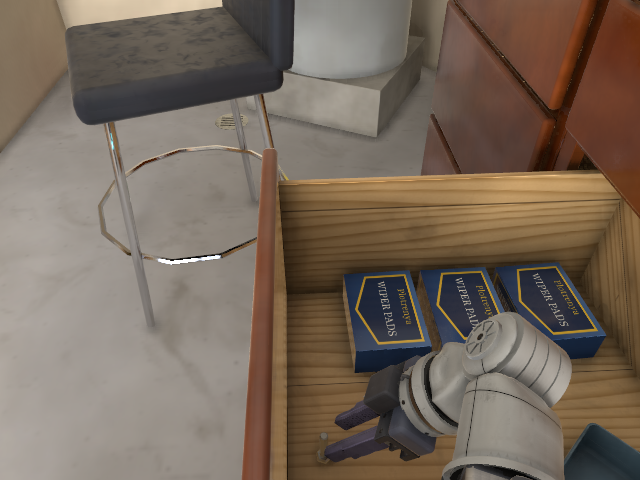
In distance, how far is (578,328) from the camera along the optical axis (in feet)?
2.187

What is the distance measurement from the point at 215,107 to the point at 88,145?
0.547m

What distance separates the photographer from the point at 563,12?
0.648 metres

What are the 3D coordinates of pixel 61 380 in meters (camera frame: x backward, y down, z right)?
(-1.160, 0.328, -0.603)

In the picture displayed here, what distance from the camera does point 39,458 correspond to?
102.3 centimetres

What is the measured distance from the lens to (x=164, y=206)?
1.652 metres

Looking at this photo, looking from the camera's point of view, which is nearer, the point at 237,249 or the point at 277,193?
the point at 277,193

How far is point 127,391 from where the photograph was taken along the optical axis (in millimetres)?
1137

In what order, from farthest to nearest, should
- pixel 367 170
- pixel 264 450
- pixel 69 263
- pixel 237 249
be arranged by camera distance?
pixel 367 170, pixel 69 263, pixel 237 249, pixel 264 450

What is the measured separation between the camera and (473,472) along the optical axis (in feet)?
0.956

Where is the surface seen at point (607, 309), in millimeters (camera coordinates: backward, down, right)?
(-727, 102, 420)

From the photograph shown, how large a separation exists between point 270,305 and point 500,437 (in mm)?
225

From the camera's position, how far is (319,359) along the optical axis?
0.691 meters

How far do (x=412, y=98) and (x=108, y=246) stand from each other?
144.0cm

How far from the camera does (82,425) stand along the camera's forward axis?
3.531 feet

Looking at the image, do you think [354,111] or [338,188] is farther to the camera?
[354,111]

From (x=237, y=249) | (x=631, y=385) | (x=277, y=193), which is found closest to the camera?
(x=277, y=193)

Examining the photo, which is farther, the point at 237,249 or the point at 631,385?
the point at 237,249

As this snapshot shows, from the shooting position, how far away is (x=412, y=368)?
44.4cm

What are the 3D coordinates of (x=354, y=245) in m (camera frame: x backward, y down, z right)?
(-0.722, 0.008, 0.050)

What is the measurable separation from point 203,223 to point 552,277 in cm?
111.5

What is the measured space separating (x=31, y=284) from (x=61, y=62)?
1511 mm

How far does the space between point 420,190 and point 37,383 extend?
1.013 meters
